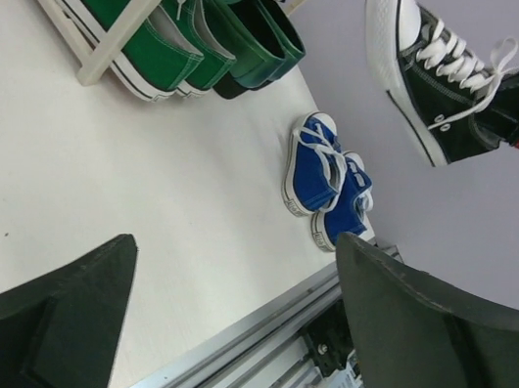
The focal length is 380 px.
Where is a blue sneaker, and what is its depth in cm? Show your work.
Pixel: (317, 166)
Opposite edges: (288, 161), (345, 169)
Span in the image = sqrt((345 - 288)**2 + (169 - 161)**2) = 58 px
Physical span ~ 9.0 cm
Distance from the camera = focal length * physical span / span in the image = 380 * 9.0 / 58 = 59.0 cm
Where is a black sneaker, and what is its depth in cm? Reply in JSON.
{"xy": [435, 80], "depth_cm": 37.3}
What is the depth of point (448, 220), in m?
0.738
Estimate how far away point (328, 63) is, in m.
0.823
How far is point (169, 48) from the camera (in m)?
0.385
